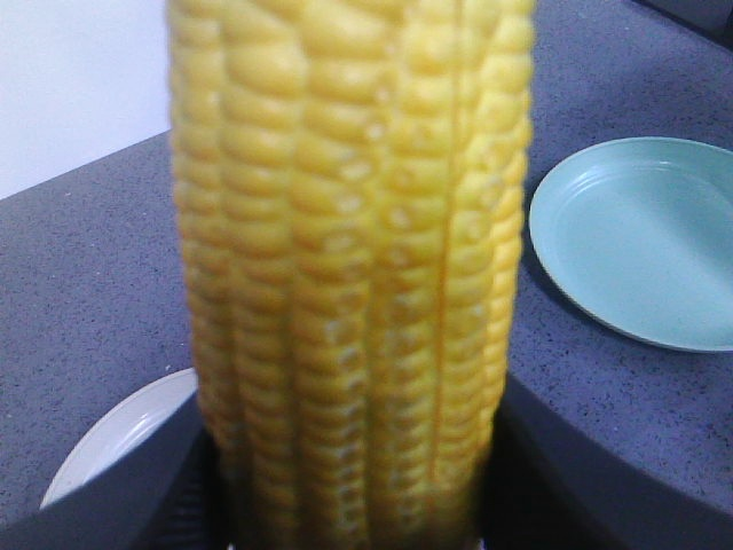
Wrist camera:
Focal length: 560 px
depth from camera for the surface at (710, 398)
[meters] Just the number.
0.351
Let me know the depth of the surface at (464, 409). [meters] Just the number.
0.082
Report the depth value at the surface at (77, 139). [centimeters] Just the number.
56.5
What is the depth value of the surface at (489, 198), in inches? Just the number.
2.9
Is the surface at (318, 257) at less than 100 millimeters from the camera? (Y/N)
Y
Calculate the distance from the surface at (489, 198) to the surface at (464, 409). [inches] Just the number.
1.2
